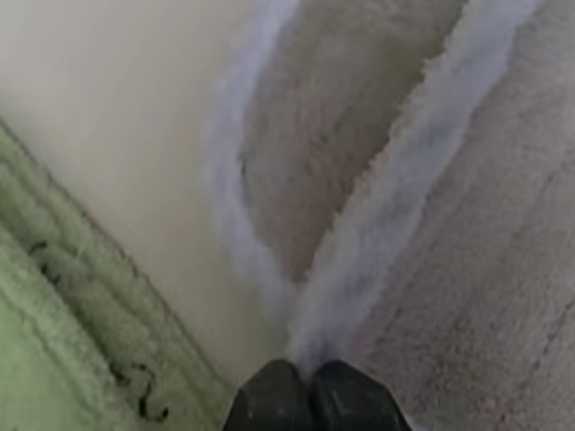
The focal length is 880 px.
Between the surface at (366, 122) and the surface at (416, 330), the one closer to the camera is the surface at (416, 330).
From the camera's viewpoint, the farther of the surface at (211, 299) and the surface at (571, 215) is the surface at (211, 299).
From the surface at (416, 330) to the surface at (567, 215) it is 3 cm.
